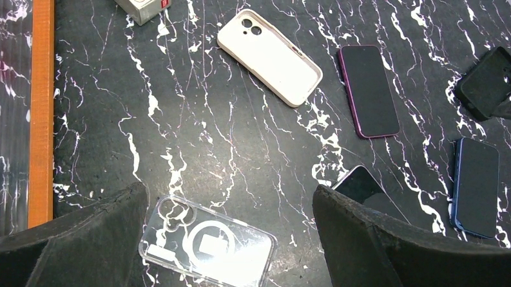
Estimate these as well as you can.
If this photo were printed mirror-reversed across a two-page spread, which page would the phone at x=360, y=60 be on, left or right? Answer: left
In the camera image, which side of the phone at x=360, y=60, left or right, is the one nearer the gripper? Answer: left
